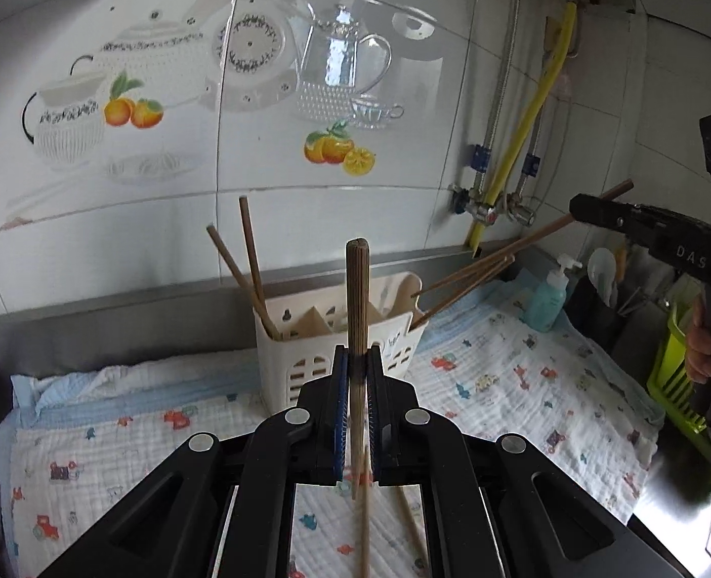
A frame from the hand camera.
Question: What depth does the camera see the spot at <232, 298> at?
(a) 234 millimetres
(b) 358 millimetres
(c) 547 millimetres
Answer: b

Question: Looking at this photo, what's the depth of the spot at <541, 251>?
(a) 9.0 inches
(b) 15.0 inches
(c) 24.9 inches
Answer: c

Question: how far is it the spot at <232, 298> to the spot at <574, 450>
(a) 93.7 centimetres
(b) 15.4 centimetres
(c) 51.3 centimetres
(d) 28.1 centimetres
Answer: c

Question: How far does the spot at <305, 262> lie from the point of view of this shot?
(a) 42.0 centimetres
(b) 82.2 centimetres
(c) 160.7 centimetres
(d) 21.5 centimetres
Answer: a

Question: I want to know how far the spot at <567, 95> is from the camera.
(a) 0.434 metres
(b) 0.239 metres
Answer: a

